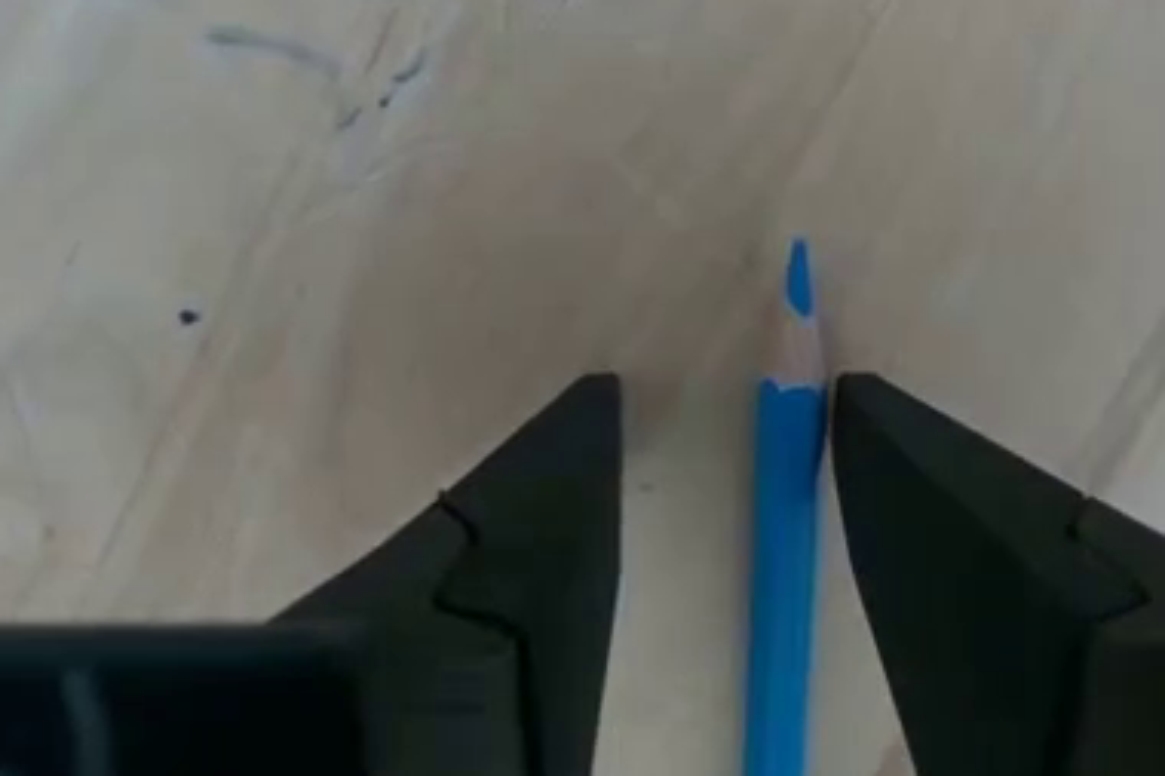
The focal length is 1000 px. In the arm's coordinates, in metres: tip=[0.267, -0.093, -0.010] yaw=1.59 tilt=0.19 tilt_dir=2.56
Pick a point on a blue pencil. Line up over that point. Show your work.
Blue pencil: at (792, 412)
Where the gripper would land: (731, 425)
Gap right in the image ≈ 0.006 m
Gap up in the image ≈ 0.002 m
Image right, in the arm's axes = (cos(yaw), sin(yaw)) = (cos(1.59), sin(1.59)) = (-0.019, 1.000)
Image up, in the arm's axes = (-sin(yaw), cos(yaw)) = (-1.000, -0.019)
Move = gap right · image right + gap up · image up = 0.006 · (-0.019, 1.000) + 0.002 · (-1.000, -0.019) = (-0.002, 0.006) m
Target = tip + move = (0.267, -0.093) + (-0.002, 0.006) = (0.265, -0.087) m
Distance to move = √((-0.002)² + 0.006²) = 0.006 m
Lined up before the move (within 0.02 m)? 0.006 < 0.02, so yes
